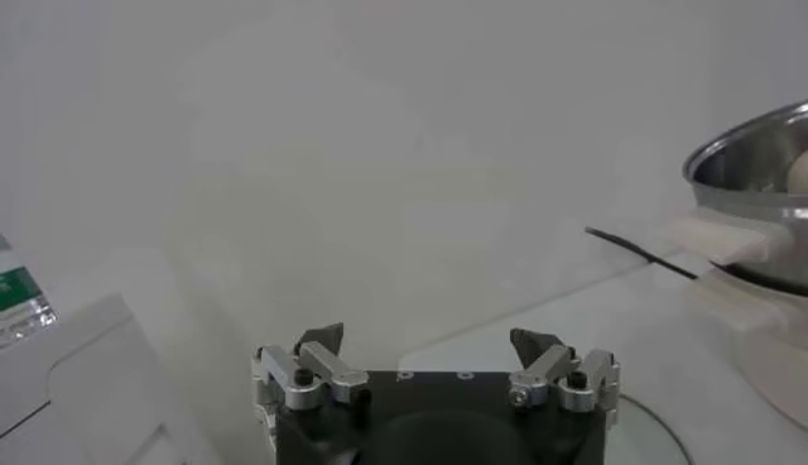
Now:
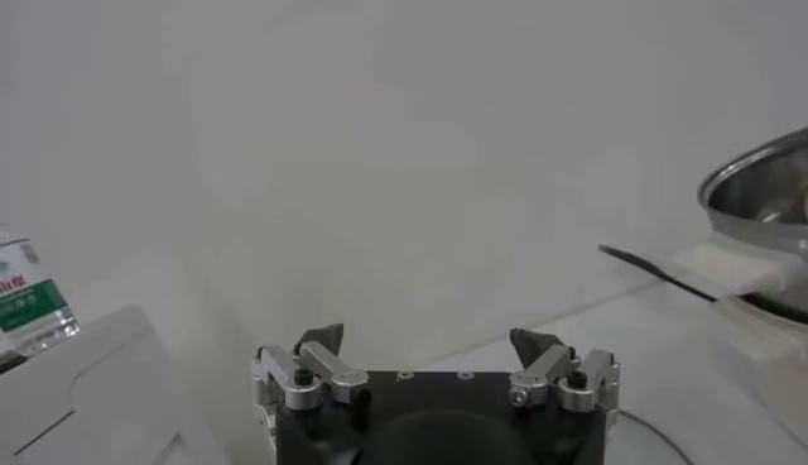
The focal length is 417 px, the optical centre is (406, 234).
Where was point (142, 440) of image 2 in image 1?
[124, 430]
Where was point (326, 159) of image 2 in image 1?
[310, 143]
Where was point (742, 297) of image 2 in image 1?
[725, 268]
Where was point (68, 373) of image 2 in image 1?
[44, 362]
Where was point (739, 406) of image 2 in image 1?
[722, 380]
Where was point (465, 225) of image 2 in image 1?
[452, 209]
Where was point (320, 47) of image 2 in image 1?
[301, 27]
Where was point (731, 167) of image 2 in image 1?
[716, 144]
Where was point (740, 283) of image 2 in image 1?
[725, 254]
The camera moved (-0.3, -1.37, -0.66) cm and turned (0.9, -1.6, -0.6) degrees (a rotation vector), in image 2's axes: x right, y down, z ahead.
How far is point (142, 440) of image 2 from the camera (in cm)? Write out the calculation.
Same point in image 1: (124, 430)
Lens distortion: small
Corrected for the turn = (124, 430) rotated by (-0.9, 1.6, 0.6) degrees = (137, 431)
Shift in y = 431 - 440 = -9 px, too small to triangulate
Depth by eye ~ 52.4 cm
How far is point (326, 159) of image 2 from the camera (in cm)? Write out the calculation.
Same point in image 1: (310, 143)
Lens distortion: small
Corrected for the turn = (310, 143) rotated by (-0.9, 1.6, 0.6) degrees = (323, 149)
Shift in y = 149 - 159 = -10 px
Pixels from centre = 149 - 234 = -85 px
Depth = (focal length * move down - pixels from centre * move ahead) / shift = (417 * (-1.37) - (-85) * (-0.66)) / (-10) = (-571.29 - 56.1) / (-10) = -627.39 / (-10) = 62.7 cm
